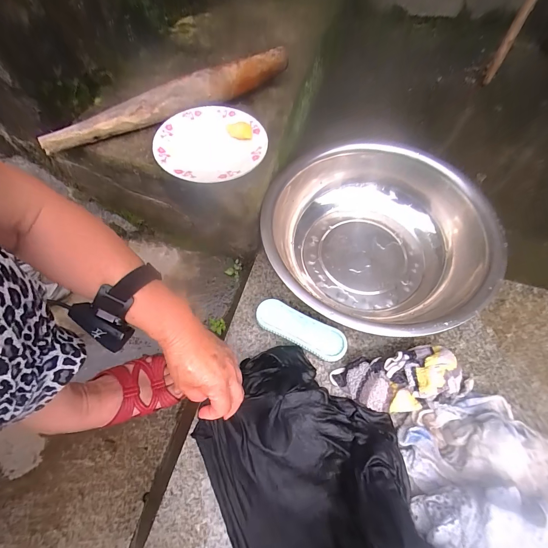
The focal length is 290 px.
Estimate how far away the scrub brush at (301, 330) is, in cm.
48.7
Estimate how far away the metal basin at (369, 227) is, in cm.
52.1
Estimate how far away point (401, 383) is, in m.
0.398
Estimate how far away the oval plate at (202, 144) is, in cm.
46.3
